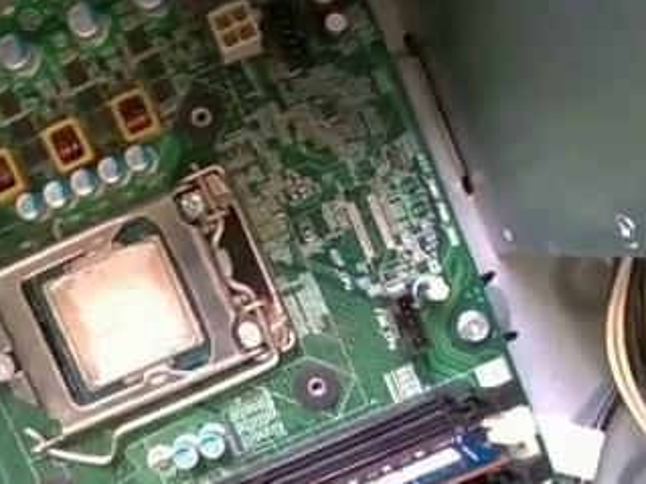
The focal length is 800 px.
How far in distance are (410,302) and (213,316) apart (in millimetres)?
49

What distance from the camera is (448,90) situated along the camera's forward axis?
211 millimetres

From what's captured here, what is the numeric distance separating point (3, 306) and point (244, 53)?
0.284 ft

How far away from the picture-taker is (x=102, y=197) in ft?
0.656

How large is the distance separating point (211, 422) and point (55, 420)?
41mm

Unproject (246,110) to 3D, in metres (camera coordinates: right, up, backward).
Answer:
(-0.020, 0.033, -0.206)

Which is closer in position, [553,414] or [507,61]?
[507,61]

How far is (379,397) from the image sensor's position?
0.209 meters

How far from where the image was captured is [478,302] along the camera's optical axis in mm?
212

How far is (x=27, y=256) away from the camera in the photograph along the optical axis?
19.6cm

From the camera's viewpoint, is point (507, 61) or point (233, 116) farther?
point (233, 116)

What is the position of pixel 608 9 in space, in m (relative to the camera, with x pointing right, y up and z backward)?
(0.042, 0.034, -0.127)

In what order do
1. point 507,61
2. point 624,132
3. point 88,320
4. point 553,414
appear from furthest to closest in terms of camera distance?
point 553,414, point 88,320, point 507,61, point 624,132

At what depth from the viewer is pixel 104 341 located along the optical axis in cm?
19.6

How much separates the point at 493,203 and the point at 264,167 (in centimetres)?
5.8

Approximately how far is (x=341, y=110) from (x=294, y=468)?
92mm

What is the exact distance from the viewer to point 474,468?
0.581 feet

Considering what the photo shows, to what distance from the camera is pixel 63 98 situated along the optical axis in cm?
20.1

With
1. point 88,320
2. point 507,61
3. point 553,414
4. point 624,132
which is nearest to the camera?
point 624,132

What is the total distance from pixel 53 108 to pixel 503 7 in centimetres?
10.9

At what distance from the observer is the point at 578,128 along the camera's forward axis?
0.151m

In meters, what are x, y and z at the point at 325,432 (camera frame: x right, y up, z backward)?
(0.001, -0.050, -0.207)

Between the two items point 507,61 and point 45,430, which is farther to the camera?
point 45,430
